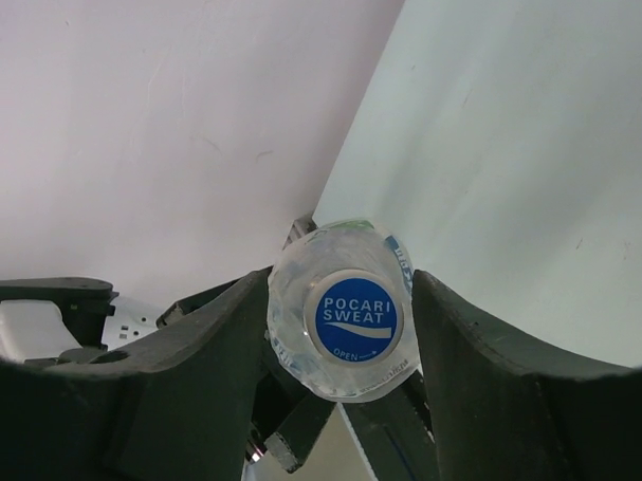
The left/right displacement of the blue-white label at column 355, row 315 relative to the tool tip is 0.6 cm to the right.
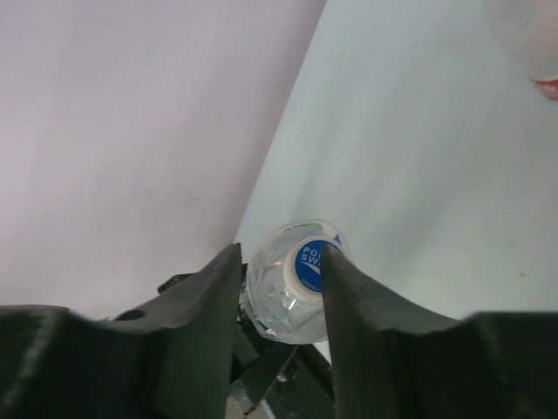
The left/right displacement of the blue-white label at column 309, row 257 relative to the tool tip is 1.4 cm to the right.
